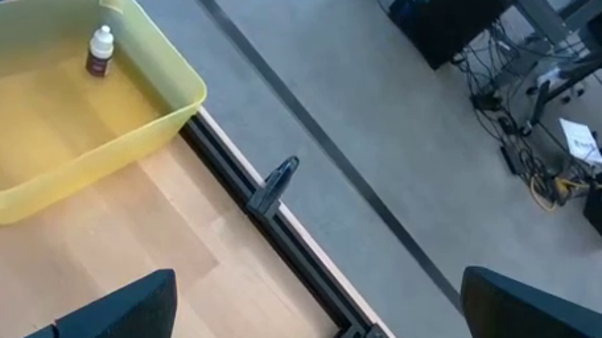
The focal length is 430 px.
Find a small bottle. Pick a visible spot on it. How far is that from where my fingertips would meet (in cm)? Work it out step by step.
Where the fingertips would meet: at (329, 290), depth ≈ 10.9 cm
Small bottle: at (99, 56), depth ≈ 35.3 cm
Ahead = object depth - fingertip depth = 35.3 - 10.9 = 24.4 cm
Right of the fingertips ≈ -16.6 cm
Down from the fingertips ≈ -15.2 cm
Total distance = sqrt(ahead^2 + right^2 + down^2) = sqrt(24.4^2 + (-16.6)^2 + (-15.2)^2) = 33.2 cm
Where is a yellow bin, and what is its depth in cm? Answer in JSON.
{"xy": [25, 127], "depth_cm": 32.6}
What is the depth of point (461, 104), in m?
2.42
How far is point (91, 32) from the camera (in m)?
0.36
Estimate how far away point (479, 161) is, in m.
2.25
